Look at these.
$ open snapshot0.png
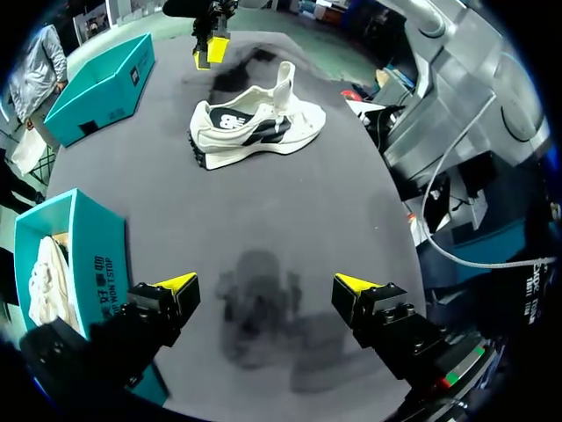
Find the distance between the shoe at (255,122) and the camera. 0.268 m
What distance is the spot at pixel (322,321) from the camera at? 0.278 m
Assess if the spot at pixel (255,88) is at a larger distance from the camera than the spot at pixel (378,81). No
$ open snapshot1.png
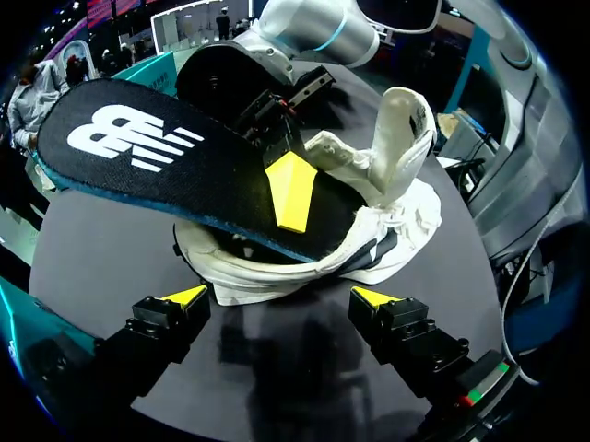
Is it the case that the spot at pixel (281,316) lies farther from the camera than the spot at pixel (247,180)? Yes
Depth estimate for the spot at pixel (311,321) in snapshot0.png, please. 0.275 m
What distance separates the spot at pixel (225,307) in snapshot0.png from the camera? 0.259 m
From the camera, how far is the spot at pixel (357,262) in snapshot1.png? 0.148 m
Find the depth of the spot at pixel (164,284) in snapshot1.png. 0.173 m
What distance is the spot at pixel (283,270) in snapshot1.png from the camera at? 0.110 m
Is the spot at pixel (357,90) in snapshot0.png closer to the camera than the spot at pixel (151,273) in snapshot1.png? No
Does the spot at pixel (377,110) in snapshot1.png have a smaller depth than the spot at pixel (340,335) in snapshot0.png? No
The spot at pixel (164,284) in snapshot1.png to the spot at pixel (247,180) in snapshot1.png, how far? 0.164 m
